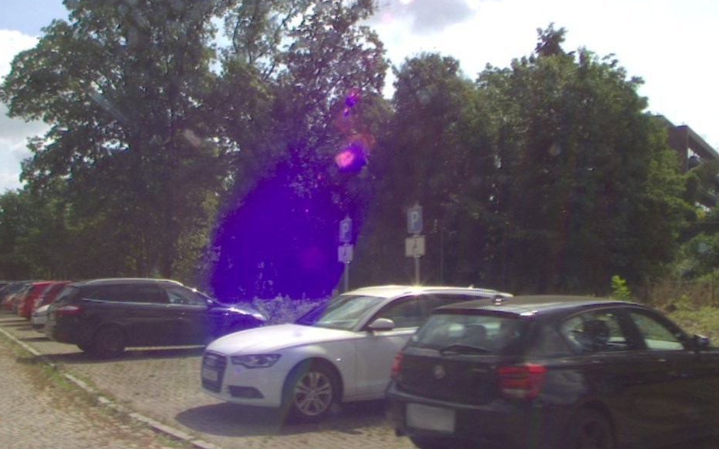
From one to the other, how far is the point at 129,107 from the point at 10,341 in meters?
32.1

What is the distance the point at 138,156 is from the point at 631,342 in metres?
46.2

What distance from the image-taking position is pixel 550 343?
5.83 meters

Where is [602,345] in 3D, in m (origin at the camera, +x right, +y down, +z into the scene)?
(2.09, 1.03, 6.80)

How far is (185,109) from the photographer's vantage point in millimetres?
52884

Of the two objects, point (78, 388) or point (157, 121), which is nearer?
point (78, 388)

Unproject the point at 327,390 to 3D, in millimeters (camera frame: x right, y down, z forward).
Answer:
(-373, 1808, 8469)

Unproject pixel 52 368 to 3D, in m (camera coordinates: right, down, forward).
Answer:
(-5.38, 2.41, 12.59)

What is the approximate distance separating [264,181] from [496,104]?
16.1 metres

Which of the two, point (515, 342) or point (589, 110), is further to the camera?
point (589, 110)

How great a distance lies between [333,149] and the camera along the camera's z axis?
5548 centimetres

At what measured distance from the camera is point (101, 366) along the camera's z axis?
42.7 ft

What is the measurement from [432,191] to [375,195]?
20.1 feet

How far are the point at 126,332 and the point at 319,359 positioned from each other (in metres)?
7.34

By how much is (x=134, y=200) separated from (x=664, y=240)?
37.5m

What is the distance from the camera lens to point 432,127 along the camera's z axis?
195ft

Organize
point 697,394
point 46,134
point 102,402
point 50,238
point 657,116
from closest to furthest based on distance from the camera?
point 697,394
point 102,402
point 50,238
point 657,116
point 46,134

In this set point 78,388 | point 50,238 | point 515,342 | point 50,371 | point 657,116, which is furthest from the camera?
point 657,116

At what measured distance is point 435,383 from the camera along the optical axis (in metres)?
6.15

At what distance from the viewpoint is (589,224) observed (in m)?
49.5

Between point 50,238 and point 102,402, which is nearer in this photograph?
point 102,402

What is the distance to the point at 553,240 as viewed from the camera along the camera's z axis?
1861 inches

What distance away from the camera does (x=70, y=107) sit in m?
49.8
